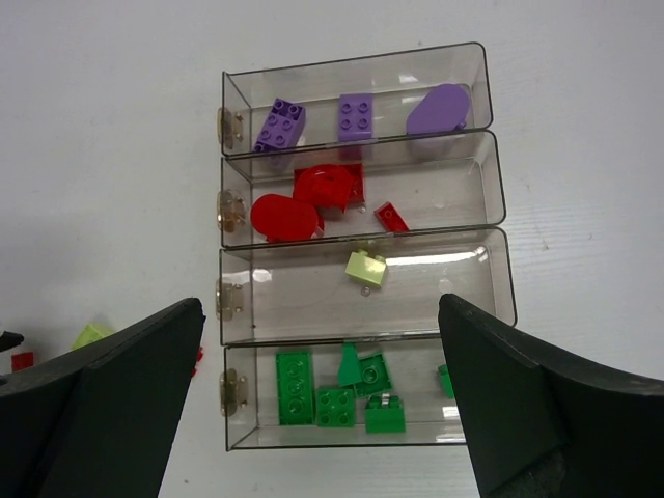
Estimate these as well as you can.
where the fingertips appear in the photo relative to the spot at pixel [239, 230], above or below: Below.
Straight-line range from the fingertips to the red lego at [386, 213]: 22.7 cm.
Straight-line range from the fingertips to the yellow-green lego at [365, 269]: 19.7 cm.
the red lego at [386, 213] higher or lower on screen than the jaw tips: Higher.
